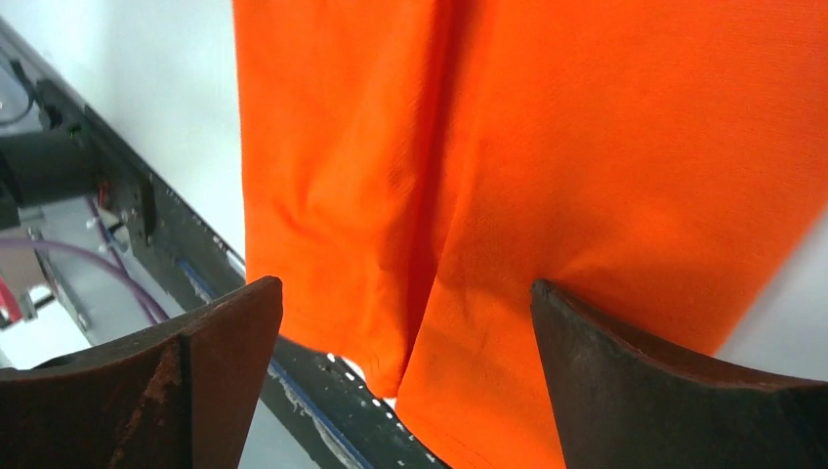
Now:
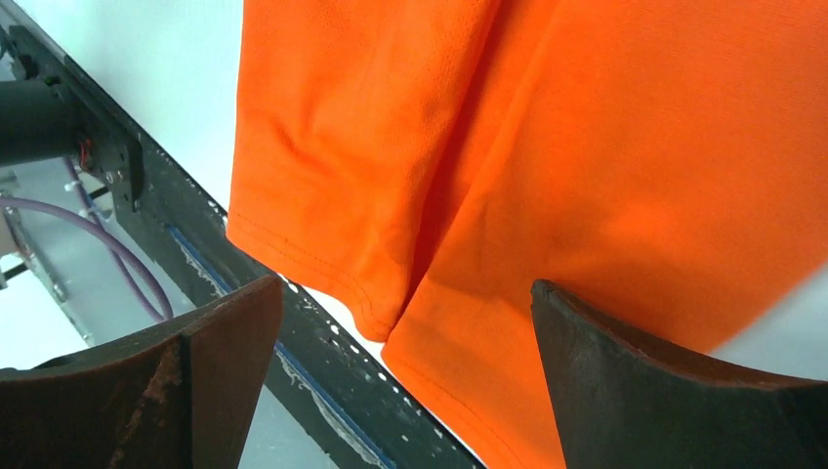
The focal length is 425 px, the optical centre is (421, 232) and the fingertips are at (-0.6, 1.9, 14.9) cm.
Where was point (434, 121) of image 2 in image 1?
[400, 187]
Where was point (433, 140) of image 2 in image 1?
[402, 203]
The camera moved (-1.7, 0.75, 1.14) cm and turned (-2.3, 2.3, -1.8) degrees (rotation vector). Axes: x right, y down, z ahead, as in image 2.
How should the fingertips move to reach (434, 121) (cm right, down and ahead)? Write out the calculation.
In image 1: (400, 187)
Lens distortion: small
With the camera's turn undone = (400, 187) rotated by (2.3, -2.3, 1.8) degrees = (384, 169)
Parallax in x = 384 - 434 = -50 px
Pixels from centre = 384 - 421 = -37 px
Depth = (focal length * move right - pixels from centre * move ahead) / parallax = (425 * (-1.7) - (-37) * 1.14) / (-50) = (-722.5 - (-42.18)) / (-50) = -680.32 / (-50) = 13.6 cm
Right of the camera = (x - centre x) * depth / focal length = (434 - 421) * 13.6 / 425 = 0.4 cm
Down from the camera = (y - centre y) * depth / focal length = (121 - 232) * 13.6 / 425 = -3.6 cm
Offset = (right, down, depth) - fingertips = (0.4, -3.6, 13.6) - (-0.6, 1.9, 14.9) = (1.0, -5.5, -1.3) cm
Between the fingers? no
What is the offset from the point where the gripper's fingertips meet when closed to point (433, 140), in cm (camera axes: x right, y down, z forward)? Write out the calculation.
In image 1: (402, 203)
Lens distortion: small
With the camera's turn undone = (402, 203) rotated by (2.3, -2.3, 1.8) degrees = (386, 185)
Parallax in x = 386 - 433 = -47 px
Pixels from centre = 386 - 421 = -35 px
Depth = (focal length * move right - pixels from centre * move ahead) / parallax = (425 * (-1.7) - (-35) * 1.14) / (-47) = (-722.5 - (-39.9)) / (-47) = -682.6 / (-47) = 14.5 cm
Right of the camera = (x - centre x) * depth / focal length = (433 - 421) * 14.5 / 425 = 0.4 cm
Down from the camera = (y - centre y) * depth / focal length = (140 - 232) * 14.5 / 425 = -3.1 cm
Offset = (right, down, depth) - fingertips = (0.4, -3.1, 14.5) - (-0.6, 1.9, 14.9) = (1.0, -5.0, -0.4) cm
Between the fingers? no
